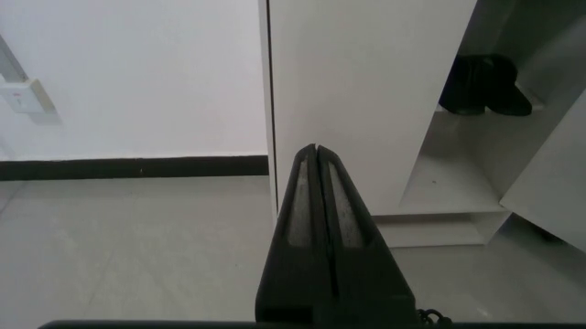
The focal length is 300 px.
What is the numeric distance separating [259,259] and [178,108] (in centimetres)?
37.9

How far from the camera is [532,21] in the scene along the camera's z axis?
1.685 ft

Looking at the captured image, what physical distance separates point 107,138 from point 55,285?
0.334 meters

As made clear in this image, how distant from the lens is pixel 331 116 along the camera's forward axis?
404mm

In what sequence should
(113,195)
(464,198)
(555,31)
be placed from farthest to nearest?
(113,195) → (464,198) → (555,31)

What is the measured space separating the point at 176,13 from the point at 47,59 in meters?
0.289

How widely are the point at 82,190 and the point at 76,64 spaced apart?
331 millimetres

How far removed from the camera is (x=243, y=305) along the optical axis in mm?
570

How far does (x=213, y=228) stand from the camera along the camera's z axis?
0.692m

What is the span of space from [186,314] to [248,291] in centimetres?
11.9

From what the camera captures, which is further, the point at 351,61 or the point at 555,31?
the point at 555,31

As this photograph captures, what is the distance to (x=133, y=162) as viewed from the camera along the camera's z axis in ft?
2.506

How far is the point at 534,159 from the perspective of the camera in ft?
1.614

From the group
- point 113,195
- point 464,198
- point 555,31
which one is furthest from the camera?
point 113,195

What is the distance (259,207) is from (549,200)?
565 mm

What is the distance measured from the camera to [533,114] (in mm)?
511

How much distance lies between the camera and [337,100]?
388 millimetres

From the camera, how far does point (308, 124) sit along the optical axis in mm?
409

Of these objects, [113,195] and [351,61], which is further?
[113,195]

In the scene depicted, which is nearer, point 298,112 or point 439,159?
point 298,112

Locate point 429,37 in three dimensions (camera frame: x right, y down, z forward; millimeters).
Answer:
(159, -149, 342)

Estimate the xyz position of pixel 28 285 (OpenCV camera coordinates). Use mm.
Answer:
(-528, 237, 603)

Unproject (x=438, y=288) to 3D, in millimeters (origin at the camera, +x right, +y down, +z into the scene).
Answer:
(295, 243, 602)
